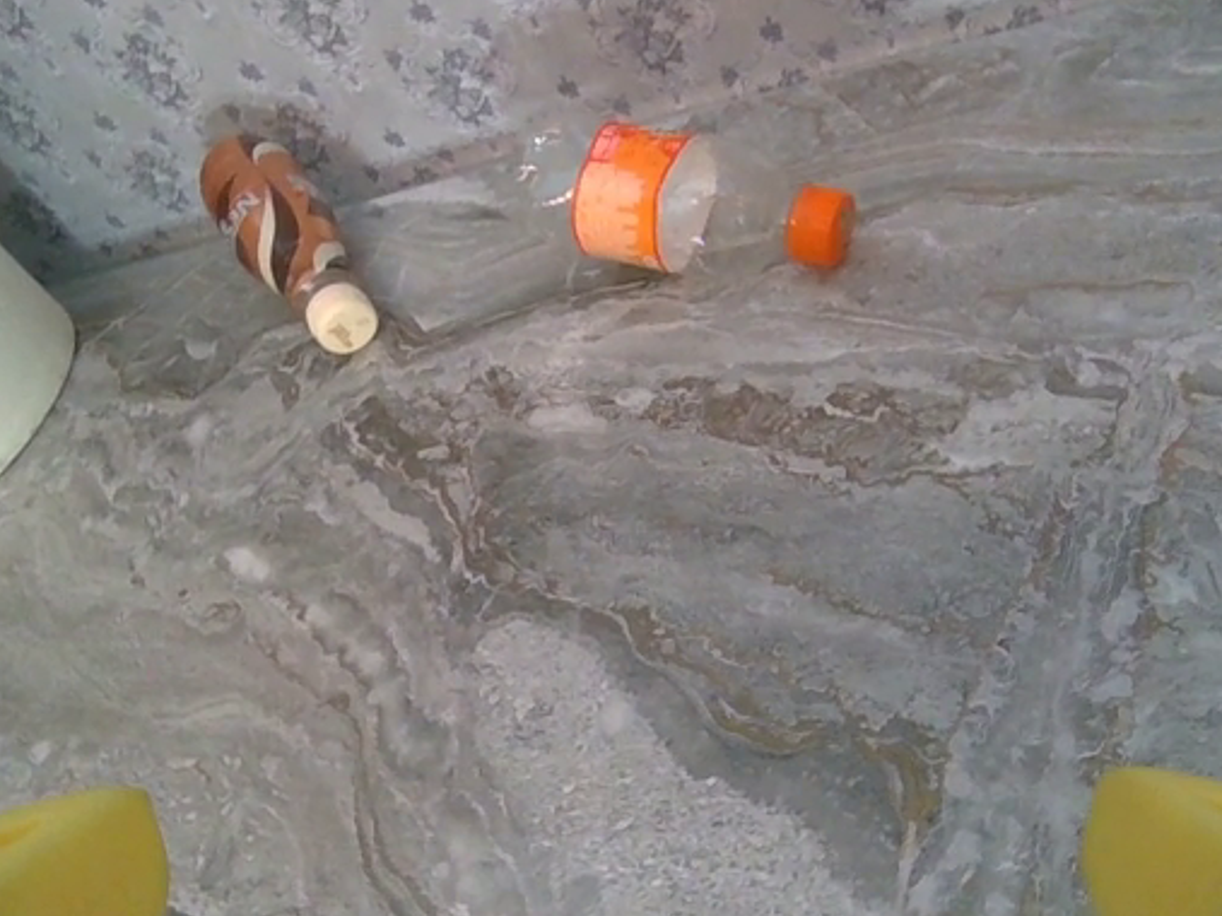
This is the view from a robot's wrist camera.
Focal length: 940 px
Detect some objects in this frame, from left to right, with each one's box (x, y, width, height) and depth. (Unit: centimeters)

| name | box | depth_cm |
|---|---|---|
| brown bottle | [200, 135, 178, 219] | 48.2 |
| clear plastic bottle | [516, 123, 340, 149] | 39.0 |

